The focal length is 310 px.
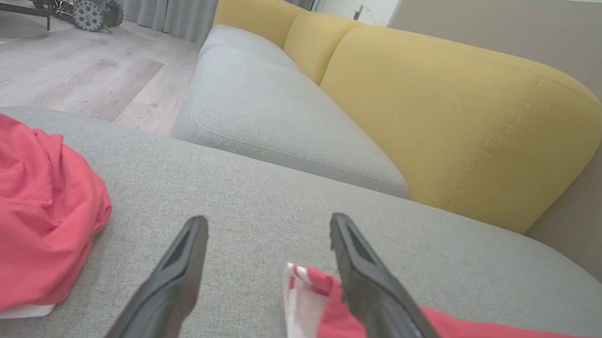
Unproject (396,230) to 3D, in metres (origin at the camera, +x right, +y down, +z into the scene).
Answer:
(0.123, 0.081, 0.412)

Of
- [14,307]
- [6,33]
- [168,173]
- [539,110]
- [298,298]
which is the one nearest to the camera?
[14,307]

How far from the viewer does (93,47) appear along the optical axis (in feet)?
6.273

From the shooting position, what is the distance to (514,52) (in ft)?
3.566

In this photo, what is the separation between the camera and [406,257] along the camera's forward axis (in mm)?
360

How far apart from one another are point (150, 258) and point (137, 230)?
0.109 ft

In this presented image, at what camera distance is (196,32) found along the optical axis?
10.967ft

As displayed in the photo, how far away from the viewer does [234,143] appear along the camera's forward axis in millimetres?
614

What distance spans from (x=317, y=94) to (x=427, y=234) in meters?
0.879

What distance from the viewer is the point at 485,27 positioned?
4.036 feet

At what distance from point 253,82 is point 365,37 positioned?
2.098 feet

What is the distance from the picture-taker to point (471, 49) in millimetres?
896

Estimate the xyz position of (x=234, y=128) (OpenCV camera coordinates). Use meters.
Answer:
(-0.136, -0.082, 0.634)

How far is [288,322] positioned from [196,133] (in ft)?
1.554

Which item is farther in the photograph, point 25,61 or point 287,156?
point 25,61

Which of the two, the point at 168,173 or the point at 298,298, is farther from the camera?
the point at 168,173

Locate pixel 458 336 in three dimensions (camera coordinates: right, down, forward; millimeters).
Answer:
(135, 144, 266)

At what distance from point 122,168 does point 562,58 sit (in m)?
1.142

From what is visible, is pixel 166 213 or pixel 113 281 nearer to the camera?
pixel 113 281

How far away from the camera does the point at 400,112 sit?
0.986m

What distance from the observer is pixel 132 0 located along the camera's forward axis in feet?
10.040

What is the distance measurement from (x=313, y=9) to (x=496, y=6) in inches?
99.74

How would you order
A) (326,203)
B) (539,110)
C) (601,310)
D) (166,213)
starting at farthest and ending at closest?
(539,110) → (601,310) → (326,203) → (166,213)
